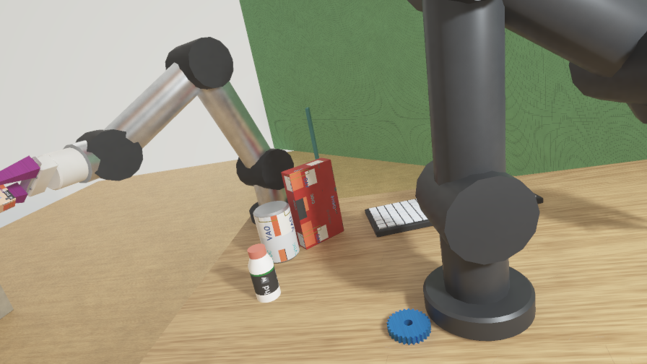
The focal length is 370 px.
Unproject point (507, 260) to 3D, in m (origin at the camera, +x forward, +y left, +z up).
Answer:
(0.479, -0.237, -0.101)

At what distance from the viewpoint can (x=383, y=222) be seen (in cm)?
80.1

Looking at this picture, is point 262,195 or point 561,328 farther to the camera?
point 262,195

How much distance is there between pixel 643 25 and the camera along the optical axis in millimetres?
376

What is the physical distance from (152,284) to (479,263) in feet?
7.891

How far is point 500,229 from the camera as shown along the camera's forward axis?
16.81 inches

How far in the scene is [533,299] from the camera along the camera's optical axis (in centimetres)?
47.6

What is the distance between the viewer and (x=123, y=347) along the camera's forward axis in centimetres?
184.4

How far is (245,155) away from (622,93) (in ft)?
2.325

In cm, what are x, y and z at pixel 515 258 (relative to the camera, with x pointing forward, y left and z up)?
(61.7, -32.0, -12.8)

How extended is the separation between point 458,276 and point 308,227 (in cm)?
36.1

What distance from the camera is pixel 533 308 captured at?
47.6 centimetres

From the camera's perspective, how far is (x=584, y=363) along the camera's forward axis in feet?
1.352

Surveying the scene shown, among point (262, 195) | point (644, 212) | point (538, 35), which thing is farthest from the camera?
point (262, 195)

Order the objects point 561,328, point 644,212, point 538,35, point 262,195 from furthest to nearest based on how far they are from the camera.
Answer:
1. point 262,195
2. point 644,212
3. point 561,328
4. point 538,35

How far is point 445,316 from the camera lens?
48.3cm

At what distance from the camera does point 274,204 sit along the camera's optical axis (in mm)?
763

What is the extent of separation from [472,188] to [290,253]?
1.419 ft

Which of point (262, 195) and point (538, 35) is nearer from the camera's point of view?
point (538, 35)

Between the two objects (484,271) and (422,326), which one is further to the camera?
(422,326)

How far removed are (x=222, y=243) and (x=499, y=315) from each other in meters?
2.545

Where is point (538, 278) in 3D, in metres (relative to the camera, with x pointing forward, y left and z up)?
(0.561, -0.324, -0.145)

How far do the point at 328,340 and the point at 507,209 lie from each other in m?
0.295
